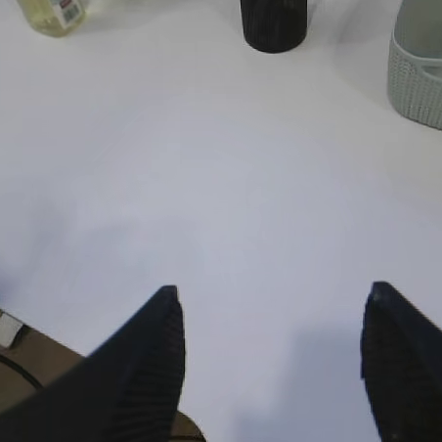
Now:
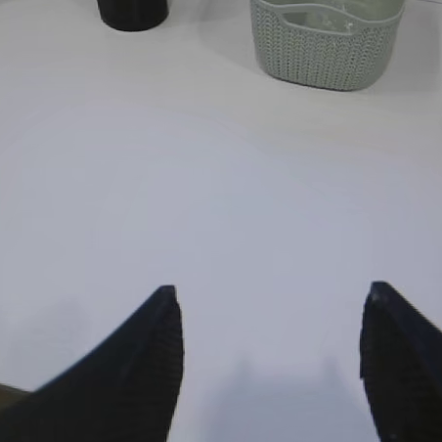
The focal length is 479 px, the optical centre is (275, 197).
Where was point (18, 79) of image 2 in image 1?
[167, 95]
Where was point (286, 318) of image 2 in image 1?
hidden
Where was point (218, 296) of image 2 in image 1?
[319, 343]
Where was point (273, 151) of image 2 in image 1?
[390, 199]
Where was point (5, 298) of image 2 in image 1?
hidden
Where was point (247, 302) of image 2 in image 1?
[345, 355]
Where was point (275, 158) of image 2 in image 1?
[391, 208]
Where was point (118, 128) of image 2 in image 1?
[248, 156]
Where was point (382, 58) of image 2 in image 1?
out of view
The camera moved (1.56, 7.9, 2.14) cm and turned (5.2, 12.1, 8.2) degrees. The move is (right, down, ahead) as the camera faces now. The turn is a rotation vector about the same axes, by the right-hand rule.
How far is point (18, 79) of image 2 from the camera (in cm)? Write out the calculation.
Same point in image 1: (167, 95)
Lens distortion: small
With the camera's turn undone = (167, 95) rotated by (-5.2, -12.1, -8.2) degrees = (45, 159)
Shift in y = 159 − 79 = 80 px
Pixels from centre = 159 − 197 = -38 px
Depth = (focal length × move down − pixels from centre × move ahead) / shift = (479 × 7.9 − (-38) × 2.14) / 80 = (3784.1 − (-81.32)) / 80 = 3865.42 / 80 = 48.3 cm
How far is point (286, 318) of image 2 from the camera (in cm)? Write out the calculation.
Same point in image 1: hidden, so can't triangulate
Depth by eye ≈ 34.8 cm
